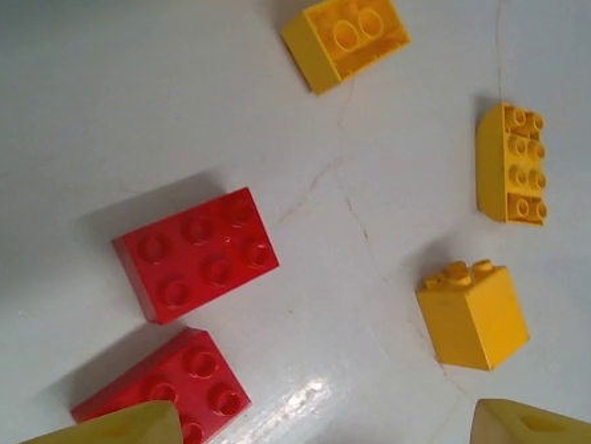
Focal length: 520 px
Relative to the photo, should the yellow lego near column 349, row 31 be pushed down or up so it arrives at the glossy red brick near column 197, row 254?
Down.

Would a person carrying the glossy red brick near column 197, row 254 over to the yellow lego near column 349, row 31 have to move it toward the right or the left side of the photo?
Right.

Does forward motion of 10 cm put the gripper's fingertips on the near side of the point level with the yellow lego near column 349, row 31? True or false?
True.

